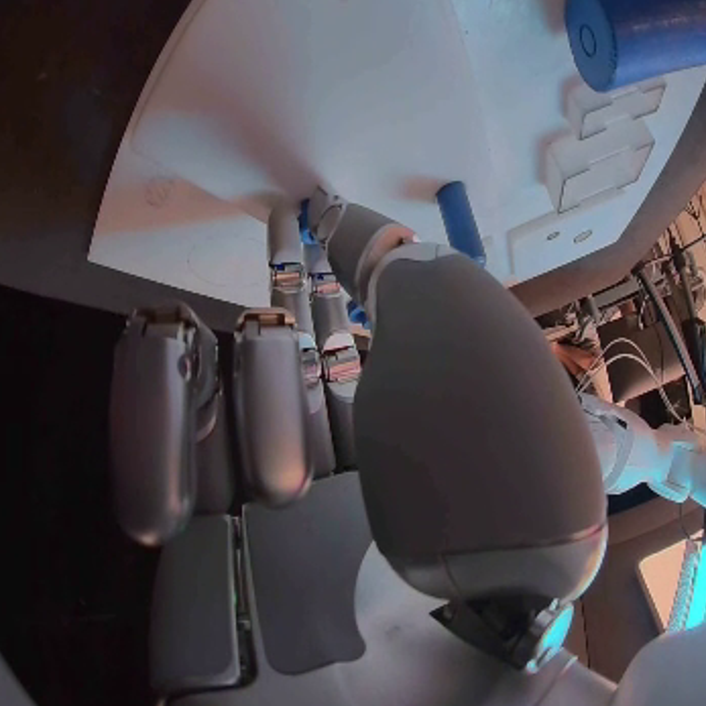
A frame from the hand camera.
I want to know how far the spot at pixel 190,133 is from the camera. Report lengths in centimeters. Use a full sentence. Measured from the camera, the spot at pixel 190,133 is 8 centimeters away.
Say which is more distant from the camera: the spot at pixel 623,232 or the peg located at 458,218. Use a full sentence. In terms of distance to the camera, between the spot at pixel 623,232 and the peg located at 458,218 the larger belongs to the spot at pixel 623,232.
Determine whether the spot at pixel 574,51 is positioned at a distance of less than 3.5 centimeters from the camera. No.
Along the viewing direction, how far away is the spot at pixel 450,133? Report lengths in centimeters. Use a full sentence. In this image, the depth of the spot at pixel 450,133 is roughly 10 centimeters.
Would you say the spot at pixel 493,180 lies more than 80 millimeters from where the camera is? Yes.
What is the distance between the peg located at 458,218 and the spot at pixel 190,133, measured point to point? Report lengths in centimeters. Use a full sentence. A string stretched from the peg located at 458,218 to the spot at pixel 190,133 would measure 12 centimeters.
